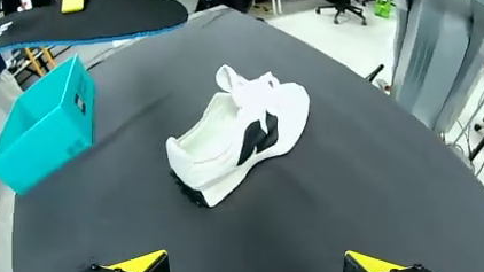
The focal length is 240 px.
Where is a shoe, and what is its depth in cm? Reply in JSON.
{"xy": [252, 123], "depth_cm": 35.0}
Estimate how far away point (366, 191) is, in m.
0.361
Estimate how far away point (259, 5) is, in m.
3.008
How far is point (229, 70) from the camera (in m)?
0.317
